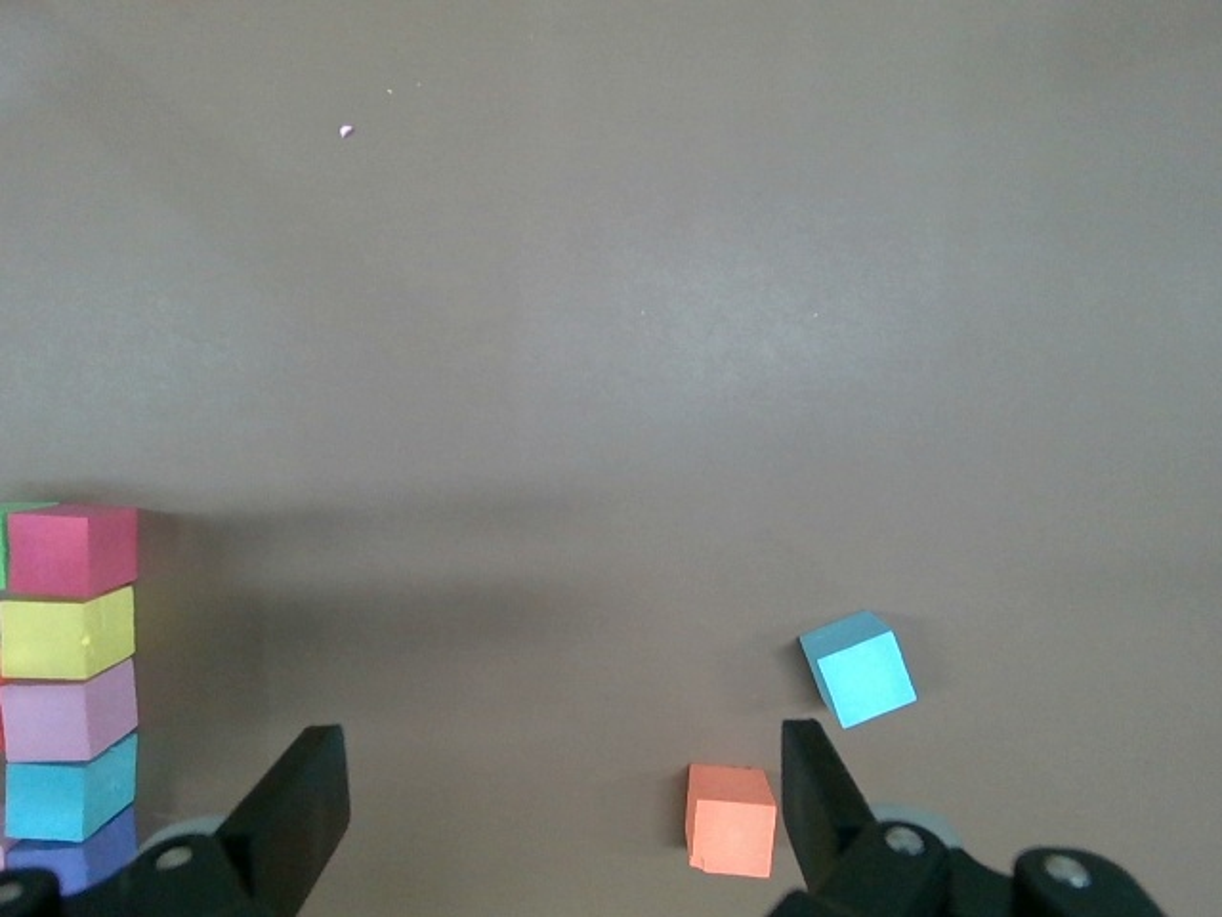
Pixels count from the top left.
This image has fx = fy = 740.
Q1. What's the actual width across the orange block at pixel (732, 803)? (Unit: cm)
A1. 6.7 cm

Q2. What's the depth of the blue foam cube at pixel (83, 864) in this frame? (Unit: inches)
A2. 22.2 in

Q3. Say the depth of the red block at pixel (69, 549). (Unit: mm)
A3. 541 mm

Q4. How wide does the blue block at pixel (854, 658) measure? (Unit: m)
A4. 0.066 m

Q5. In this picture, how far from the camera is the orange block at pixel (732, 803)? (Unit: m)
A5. 0.570 m

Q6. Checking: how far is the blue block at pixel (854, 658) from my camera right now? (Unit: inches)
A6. 22.0 in

